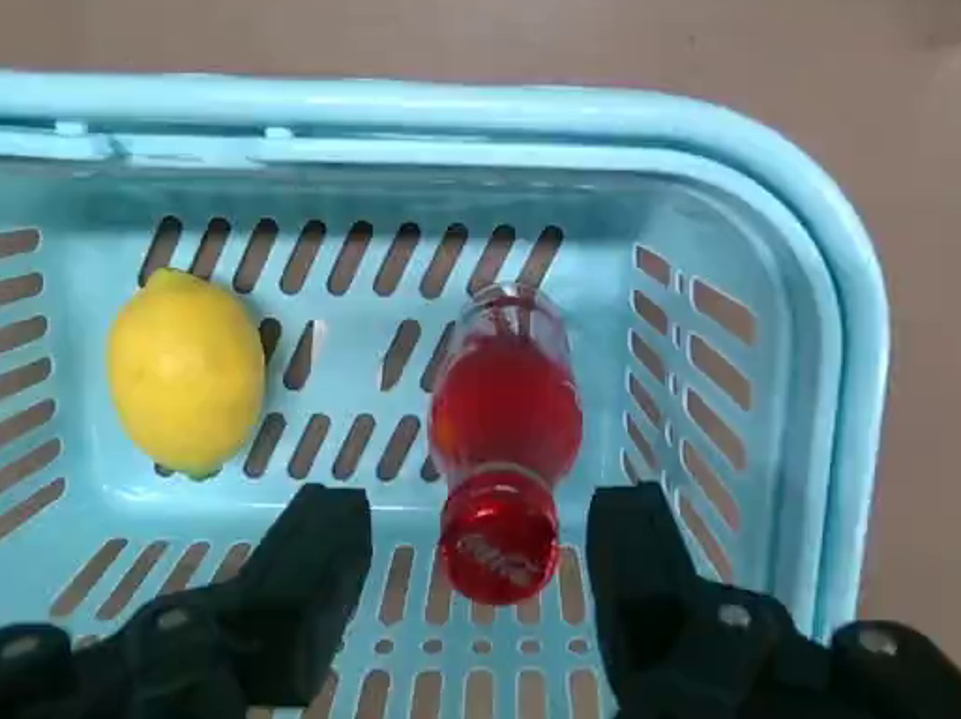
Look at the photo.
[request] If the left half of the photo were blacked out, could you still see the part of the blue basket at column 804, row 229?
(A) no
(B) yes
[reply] B
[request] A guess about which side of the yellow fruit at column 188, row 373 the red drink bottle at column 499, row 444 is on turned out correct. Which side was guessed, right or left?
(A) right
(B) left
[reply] A
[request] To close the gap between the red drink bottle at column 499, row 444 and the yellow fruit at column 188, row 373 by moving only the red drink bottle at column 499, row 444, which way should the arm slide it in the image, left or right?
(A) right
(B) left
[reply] B
